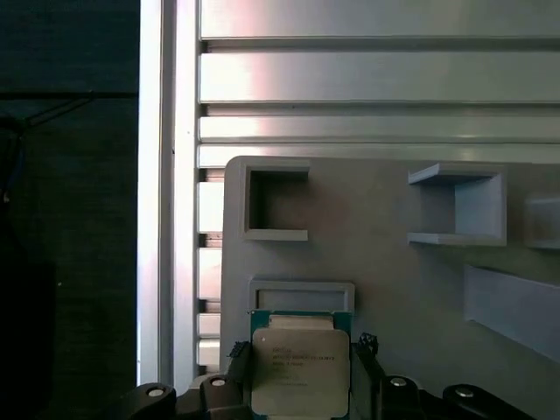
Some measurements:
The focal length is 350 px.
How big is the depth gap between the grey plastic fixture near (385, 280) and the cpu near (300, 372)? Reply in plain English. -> Relative to the camera, the grey plastic fixture near (385, 280) is deeper than the cpu near (300, 372) by 4.9 cm.
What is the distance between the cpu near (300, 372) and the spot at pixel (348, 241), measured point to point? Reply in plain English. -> The Euclidean distance from the cpu near (300, 372) to the spot at pixel (348, 241) measures 8.0 cm.
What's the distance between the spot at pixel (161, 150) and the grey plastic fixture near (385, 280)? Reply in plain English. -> Taking depth into account, the spot at pixel (161, 150) and the grey plastic fixture near (385, 280) are 15.5 cm apart.
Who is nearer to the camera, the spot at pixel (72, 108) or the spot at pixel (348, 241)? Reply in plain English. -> When the spot at pixel (72, 108) and the spot at pixel (348, 241) are compared by distance to the camera, the closer is the spot at pixel (348, 241).
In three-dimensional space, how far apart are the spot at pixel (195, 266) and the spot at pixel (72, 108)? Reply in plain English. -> The Euclidean distance from the spot at pixel (195, 266) to the spot at pixel (72, 108) measures 98.5 cm.
